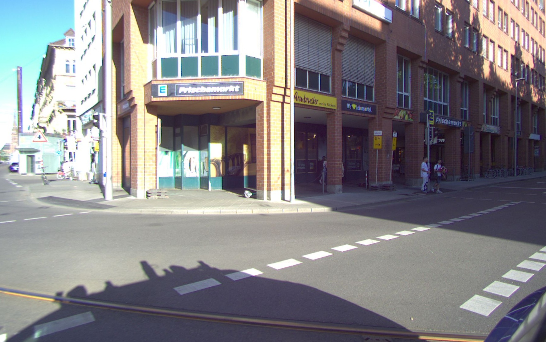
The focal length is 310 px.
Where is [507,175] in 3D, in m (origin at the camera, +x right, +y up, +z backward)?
(20.04, -0.31, -27.45)

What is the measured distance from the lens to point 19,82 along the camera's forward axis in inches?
1509

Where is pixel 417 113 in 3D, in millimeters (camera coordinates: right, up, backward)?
(8655, 3285, -18895)

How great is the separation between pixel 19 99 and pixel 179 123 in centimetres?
3690

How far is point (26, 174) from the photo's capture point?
109 ft

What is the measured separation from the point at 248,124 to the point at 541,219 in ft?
38.4

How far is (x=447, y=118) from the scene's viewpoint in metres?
20.8

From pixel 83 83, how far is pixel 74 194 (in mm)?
10388

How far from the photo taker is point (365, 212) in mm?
9762

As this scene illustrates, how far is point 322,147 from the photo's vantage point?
1968cm

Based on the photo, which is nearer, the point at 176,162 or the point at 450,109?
the point at 176,162

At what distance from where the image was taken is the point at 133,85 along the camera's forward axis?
1197 centimetres

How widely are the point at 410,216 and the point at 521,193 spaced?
932cm

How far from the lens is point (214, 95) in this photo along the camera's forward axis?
1120 cm

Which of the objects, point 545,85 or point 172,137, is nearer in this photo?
point 172,137

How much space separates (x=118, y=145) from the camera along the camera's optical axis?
1592 cm

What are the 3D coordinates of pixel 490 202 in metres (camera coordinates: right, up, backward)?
(8.06, -1.13, -11.92)

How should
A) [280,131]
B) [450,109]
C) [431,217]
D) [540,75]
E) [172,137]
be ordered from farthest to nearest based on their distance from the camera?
[540,75], [450,109], [172,137], [280,131], [431,217]

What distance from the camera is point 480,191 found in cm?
1612

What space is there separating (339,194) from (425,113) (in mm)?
7585

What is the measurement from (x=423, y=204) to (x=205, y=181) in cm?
943

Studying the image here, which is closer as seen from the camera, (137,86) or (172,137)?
(137,86)

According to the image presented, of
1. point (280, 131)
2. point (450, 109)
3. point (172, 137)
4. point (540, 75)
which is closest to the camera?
point (280, 131)
